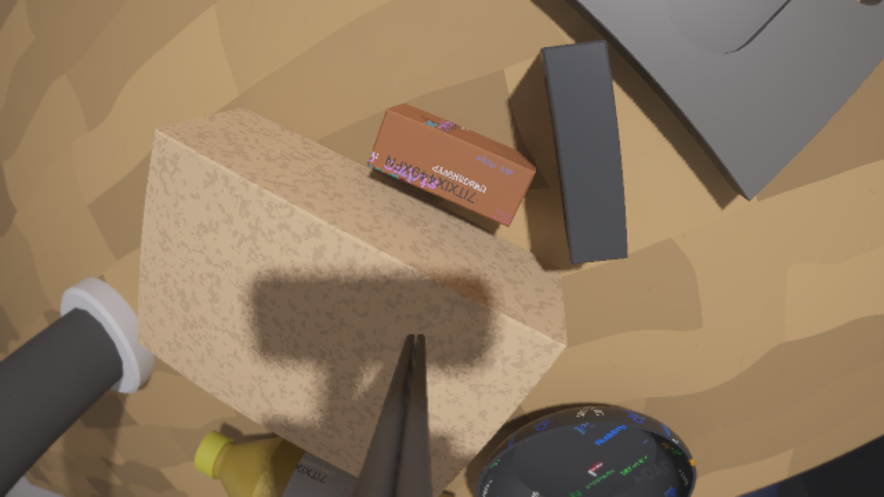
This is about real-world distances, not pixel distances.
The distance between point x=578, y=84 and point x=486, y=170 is 4.3 cm.
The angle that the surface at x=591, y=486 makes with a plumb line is 90 degrees.
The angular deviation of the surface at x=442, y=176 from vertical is 90 degrees.
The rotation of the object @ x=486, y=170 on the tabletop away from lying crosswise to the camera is 21 degrees.
